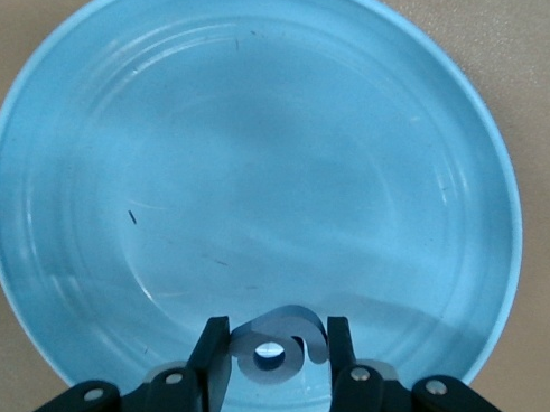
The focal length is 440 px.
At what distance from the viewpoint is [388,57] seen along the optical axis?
14.0 centimetres

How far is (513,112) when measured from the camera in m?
0.151

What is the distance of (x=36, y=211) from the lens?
18.1 centimetres

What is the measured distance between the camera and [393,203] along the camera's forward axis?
6.50 inches

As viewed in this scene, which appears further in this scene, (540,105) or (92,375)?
(92,375)

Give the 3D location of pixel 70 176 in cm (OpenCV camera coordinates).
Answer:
(-8.3, -1.2, 18.1)

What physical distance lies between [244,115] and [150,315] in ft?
0.329

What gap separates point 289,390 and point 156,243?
3.42 inches

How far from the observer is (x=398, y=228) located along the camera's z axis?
6.61 inches

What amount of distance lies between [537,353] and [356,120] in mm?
126

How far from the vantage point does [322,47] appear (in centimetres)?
14.8

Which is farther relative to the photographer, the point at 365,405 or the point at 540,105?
the point at 540,105

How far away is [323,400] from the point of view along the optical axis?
19.1cm

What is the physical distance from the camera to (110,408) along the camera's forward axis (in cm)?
11.2

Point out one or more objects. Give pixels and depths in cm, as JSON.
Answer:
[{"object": "blue plate", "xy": [114, 138], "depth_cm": 17.6}]

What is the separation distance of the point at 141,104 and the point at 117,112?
0.011 metres

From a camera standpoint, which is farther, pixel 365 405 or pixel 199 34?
pixel 199 34

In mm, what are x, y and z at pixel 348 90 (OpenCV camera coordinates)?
(27, -42, 153)
